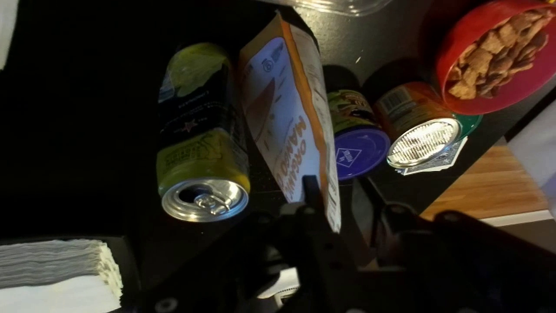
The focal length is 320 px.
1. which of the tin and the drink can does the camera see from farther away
The tin
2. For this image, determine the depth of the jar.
12.1 in
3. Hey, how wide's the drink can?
2.2 in
